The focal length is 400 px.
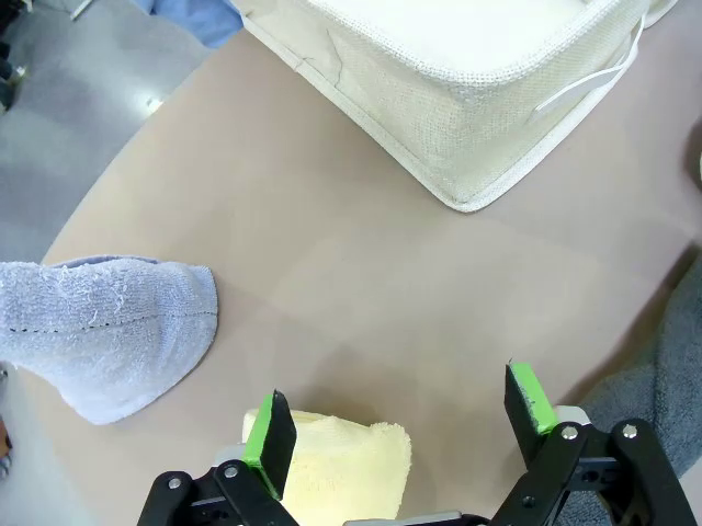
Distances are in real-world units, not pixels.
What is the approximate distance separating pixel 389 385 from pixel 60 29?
126.74 inches

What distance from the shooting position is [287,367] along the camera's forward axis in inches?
10.25

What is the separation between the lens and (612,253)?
21.7cm

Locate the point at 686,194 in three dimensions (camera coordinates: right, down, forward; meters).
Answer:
(0.239, -0.052, 0.205)

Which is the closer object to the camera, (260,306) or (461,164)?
(461,164)

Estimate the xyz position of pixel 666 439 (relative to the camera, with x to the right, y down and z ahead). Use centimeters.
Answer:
(15.5, 8.4, 13.5)

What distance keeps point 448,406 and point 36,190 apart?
233.0 cm

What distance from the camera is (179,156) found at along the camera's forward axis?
304mm

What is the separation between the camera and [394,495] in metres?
0.202

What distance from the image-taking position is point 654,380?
0.152 meters

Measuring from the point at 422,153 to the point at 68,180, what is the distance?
6.601 feet

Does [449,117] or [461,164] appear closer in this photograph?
[449,117]

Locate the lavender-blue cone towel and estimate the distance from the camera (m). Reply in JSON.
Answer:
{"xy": [104, 330], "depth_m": 0.181}

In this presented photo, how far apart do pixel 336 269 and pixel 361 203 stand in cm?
4.7

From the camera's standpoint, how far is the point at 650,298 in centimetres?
20.7

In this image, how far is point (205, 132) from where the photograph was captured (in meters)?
0.300

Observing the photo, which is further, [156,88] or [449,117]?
[156,88]

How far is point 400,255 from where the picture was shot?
0.251 meters
